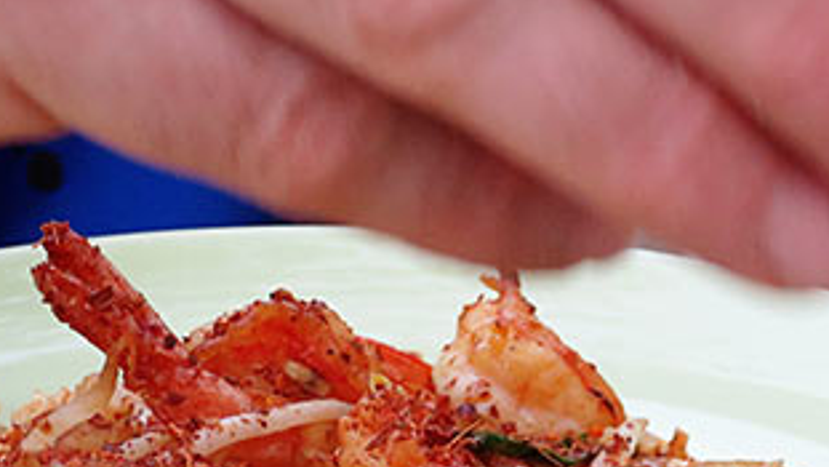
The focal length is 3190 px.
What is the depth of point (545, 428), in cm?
50.8
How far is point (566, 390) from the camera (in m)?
0.507
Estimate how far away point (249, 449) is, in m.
0.505
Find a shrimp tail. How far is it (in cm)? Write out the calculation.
Pixel: (129, 332)
Endpoints: (41, 244), (222, 417)
Span in the image = sqrt((222 - 41)^2 + (417 - 244)^2) = 250 px
Real span ≈ 3.9 cm
Distance from the camera = focal length * real span / span in the image = 3190 * 3.9 / 250 = 49.8 cm
